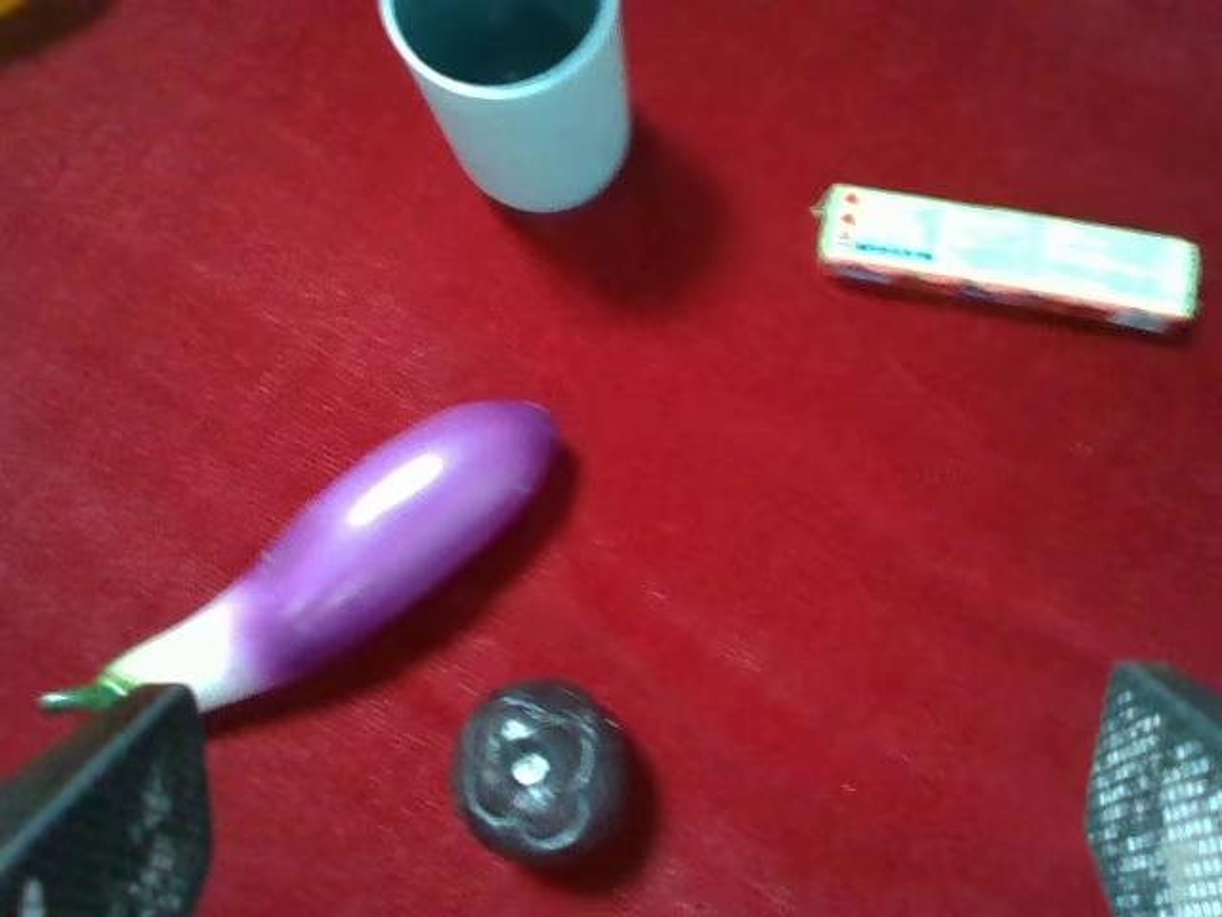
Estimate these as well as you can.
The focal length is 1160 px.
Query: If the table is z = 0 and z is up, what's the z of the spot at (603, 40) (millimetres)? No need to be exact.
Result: About 99 mm
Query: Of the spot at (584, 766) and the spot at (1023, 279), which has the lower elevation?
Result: The spot at (1023, 279)
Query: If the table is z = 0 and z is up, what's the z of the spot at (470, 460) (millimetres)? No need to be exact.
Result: About 43 mm
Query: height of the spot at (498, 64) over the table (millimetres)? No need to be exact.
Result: About 18 mm
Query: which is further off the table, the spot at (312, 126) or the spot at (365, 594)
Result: The spot at (365, 594)
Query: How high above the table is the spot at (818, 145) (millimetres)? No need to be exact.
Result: About 0 mm
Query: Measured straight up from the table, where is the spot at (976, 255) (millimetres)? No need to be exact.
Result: About 16 mm
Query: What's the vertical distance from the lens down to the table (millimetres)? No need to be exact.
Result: About 426 mm
